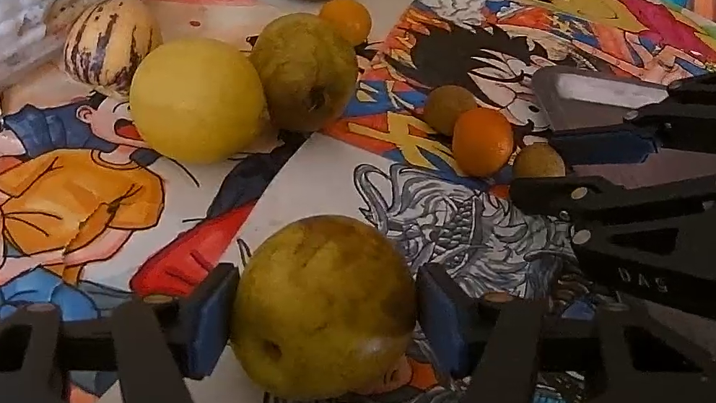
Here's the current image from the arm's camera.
the small orange at (485, 137) grip opening: 3 cm
depth to the striped fruit at (115, 33): 23 cm
the small orange at (485, 137) depth estimate: 24 cm
